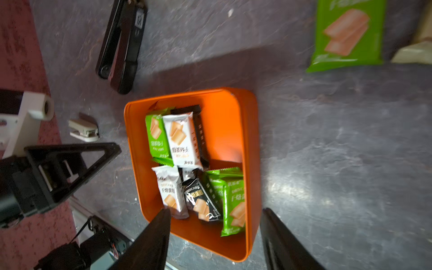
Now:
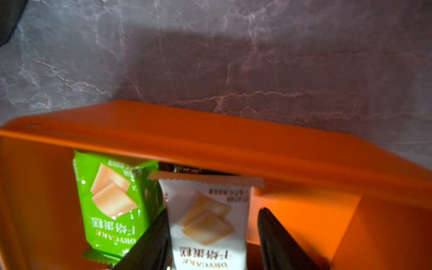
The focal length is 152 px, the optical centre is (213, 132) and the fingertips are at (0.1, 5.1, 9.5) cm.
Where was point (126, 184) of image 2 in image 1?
[158, 123]
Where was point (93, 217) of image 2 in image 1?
[151, 141]
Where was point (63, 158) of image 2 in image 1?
[142, 118]
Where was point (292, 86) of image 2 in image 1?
[212, 75]
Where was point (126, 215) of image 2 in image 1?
[159, 137]
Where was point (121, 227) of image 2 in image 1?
[158, 143]
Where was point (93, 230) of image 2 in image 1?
[151, 147]
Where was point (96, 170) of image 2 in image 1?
[150, 120]
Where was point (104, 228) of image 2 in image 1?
[154, 145]
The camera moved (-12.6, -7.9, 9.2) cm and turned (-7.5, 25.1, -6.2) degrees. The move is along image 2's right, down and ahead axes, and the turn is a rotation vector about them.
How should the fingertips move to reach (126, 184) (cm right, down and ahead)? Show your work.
In image 1: (158, 123)
Lens distortion: small
With the camera's turn undone = (158, 123) rotated by (7.5, -25.1, 6.2) degrees = (62, 83)
Parallax in y = 83 - 184 = -101 px
Pixels from centre = 83 - 132 = -49 px
Depth = (focal length * move down - pixels from centre * move ahead) / parallax = (152 * (-7.9) - (-49) * 9.2) / (-101) = (-1200.8 - (-450.8)) / (-101) = -750 / (-101) = 7.4 cm
Right of the camera = (x - centre x) * depth / focal length = (126 - 213) * 7.4 / 152 = -4.2 cm
Down from the camera = (y - centre y) * depth / focal length = (184 - 132) * 7.4 / 152 = 2.5 cm
Offset = (right, down, depth) - fingertips = (-4.2, 2.5, 7.4) - (0.1, 5.1, 9.5) = (-4.3, -2.6, -2.1) cm
If I closed now, would that point be between the fingertips? no
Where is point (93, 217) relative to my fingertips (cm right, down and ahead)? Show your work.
In image 1: (151, 141)
Lens distortion: small
With the camera's turn undone = (151, 141) rotated by (7.5, -25.1, 6.2) degrees = (48, 107)
Parallax in y = 107 - 217 = -110 px
Pixels from centre = 107 - 132 = -25 px
Depth = (focal length * move down - pixels from centre * move ahead) / parallax = (152 * (-7.9) - (-25) * 9.2) / (-110) = (-1200.8 - (-230)) / (-110) = -970.8 / (-110) = 8.8 cm
Right of the camera: about -7.0 cm
Down from the camera: about 4.6 cm
Offset = (right, down, depth) - fingertips = (-7.0, 4.6, 8.8) - (0.1, 5.1, 9.5) = (-7.1, -0.5, -0.7) cm
If I closed now, would that point be between the fingertips? no
